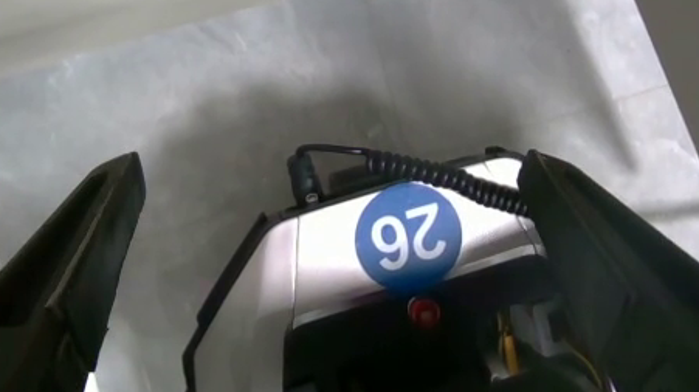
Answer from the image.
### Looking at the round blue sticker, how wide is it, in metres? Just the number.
0.095

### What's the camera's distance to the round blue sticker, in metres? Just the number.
0.442

